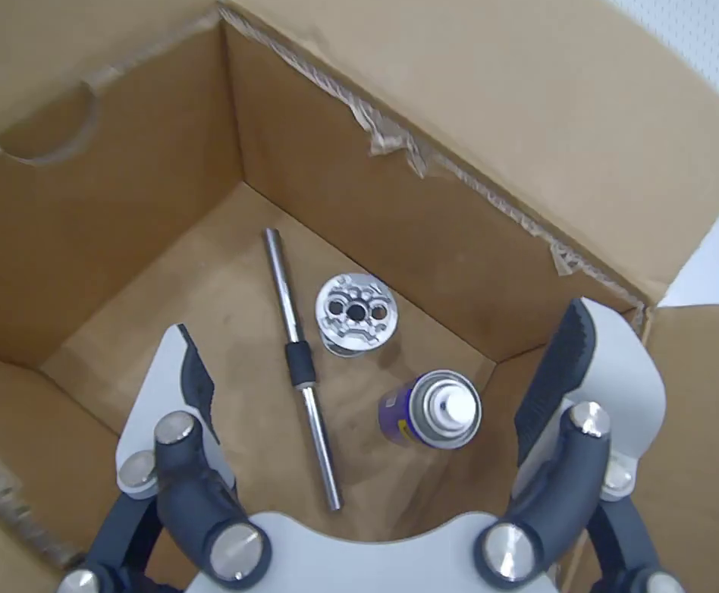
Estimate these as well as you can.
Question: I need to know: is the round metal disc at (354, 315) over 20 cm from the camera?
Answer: Yes

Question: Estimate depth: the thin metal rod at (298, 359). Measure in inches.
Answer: 10.9 in

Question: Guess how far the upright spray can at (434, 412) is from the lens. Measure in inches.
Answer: 7.6 in

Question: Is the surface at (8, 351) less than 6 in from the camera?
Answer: No

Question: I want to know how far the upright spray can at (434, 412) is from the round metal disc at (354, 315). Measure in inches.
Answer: 3.5 in

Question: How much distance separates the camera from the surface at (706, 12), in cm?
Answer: 120.8 cm

